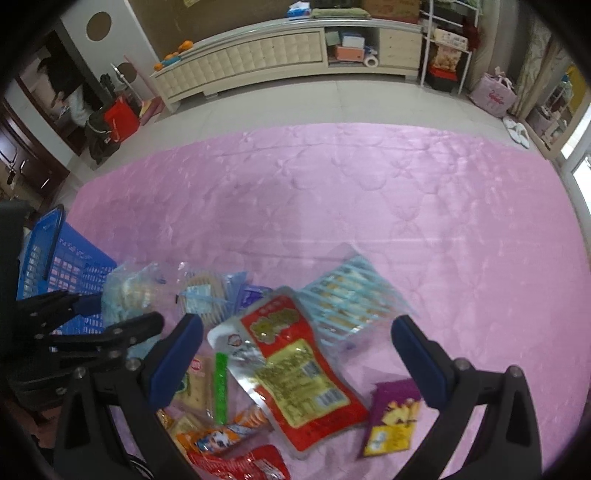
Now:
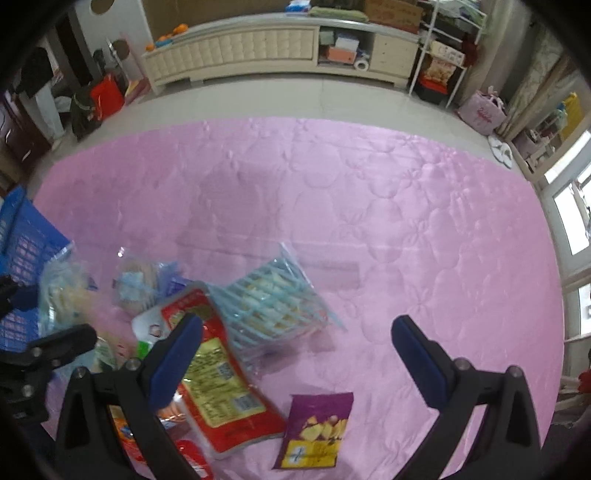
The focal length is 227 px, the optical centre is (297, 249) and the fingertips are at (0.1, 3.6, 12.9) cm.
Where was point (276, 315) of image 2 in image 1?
[360, 310]
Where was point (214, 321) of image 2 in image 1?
[300, 323]
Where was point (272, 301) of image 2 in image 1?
[356, 298]
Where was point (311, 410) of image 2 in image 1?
[392, 395]
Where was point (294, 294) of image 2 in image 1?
[374, 288]
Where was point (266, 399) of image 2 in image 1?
[351, 391]
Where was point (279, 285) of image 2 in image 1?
[360, 282]
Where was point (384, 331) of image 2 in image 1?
[446, 316]
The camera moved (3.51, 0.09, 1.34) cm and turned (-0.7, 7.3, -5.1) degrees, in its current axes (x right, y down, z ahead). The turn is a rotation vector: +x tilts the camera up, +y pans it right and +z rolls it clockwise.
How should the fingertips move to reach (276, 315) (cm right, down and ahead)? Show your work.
In image 1: (360, 310)
Lens distortion: too large to triangulate
Depth by eye ≈ 15.3 cm
Right of the camera ≈ -1.5 cm
Down from the camera ≈ 4.6 cm
From the fingertips = (right, down, depth) - fingertips = (-1.5, 4.6, 15.3) - (0.1, 3.6, 12.9) = (-1.6, 1.0, 2.4) cm
Between the fingers? no
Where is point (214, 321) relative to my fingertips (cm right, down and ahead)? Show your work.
In image 1: (300, 323)
Lens distortion: too large to triangulate
Depth by eye ≈ 14.9 cm
Right of the camera ≈ -5.9 cm
Down from the camera ≈ 5.1 cm
From the fingertips = (right, down, depth) - fingertips = (-5.9, 5.1, 14.9) - (0.1, 3.6, 12.9) = (-6.0, 1.5, 2.0) cm
Between the fingers? no
